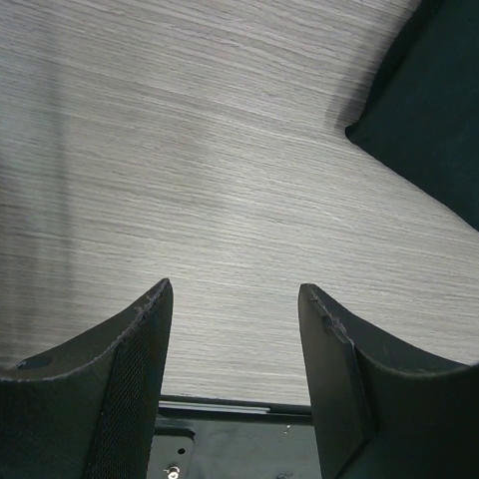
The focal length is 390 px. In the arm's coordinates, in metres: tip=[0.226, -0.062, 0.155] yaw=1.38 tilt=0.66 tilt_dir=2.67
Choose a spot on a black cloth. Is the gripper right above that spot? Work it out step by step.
Black cloth: at (464, 114)
Spot straight below the gripper: (199, 219)
Offset right in the image ≈ 0.202 m
Offset up in the image ≈ 0.075 m
Image right, in the arm's axes = (cos(yaw), sin(yaw)) = (cos(1.38), sin(1.38)) = (0.190, 0.982)
Image up, in the arm's axes = (-sin(yaw), cos(yaw)) = (-0.982, 0.190)
Move = offset right · image right + offset up · image up = 0.202 · (0.190, 0.982) + 0.075 · (-0.982, 0.190) = (-0.035, 0.213) m
Goal = tip + move = (0.226, -0.062) + (-0.035, 0.213) = (0.191, 0.151) m
Distance to move = √((-0.035)² + 0.213²) = 0.216 m
Lined up (within 0.02 m)? 0.216 ≥ 0.02, so no
